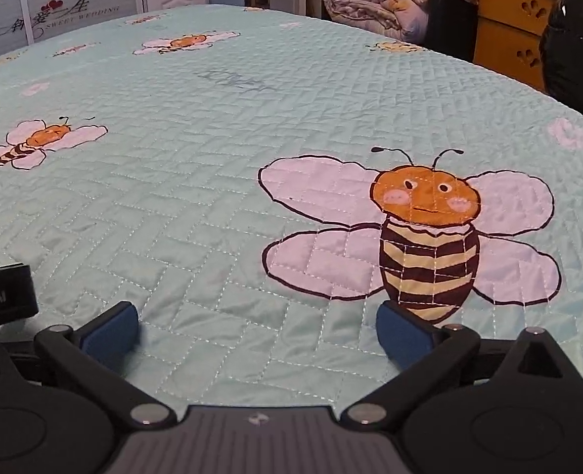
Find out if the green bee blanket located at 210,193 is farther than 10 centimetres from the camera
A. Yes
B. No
A
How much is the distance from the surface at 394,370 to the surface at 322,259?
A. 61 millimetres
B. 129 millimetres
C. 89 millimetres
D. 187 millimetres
A
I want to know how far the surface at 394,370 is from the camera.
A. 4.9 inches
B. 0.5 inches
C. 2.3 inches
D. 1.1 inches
A
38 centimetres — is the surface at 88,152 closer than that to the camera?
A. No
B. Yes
B
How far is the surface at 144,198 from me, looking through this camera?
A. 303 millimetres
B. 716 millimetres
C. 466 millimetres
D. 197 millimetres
D
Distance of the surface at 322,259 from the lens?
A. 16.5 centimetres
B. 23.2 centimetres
A
